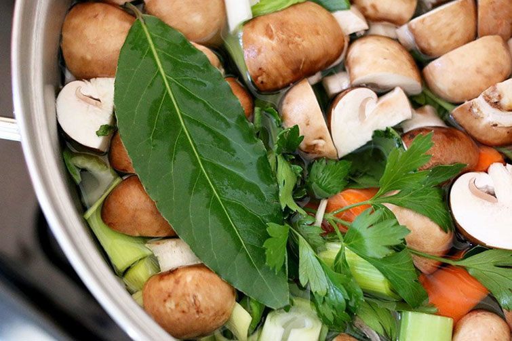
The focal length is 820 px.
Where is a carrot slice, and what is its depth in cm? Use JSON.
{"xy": [453, 291], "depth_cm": 28.8}
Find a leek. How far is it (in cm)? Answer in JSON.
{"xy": [361, 272], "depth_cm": 28.1}
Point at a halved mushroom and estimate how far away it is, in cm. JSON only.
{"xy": [365, 116], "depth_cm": 29.6}
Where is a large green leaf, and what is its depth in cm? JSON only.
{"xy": [198, 156], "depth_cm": 27.9}
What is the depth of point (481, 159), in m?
0.30
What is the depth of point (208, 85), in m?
0.29
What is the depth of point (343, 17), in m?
0.30
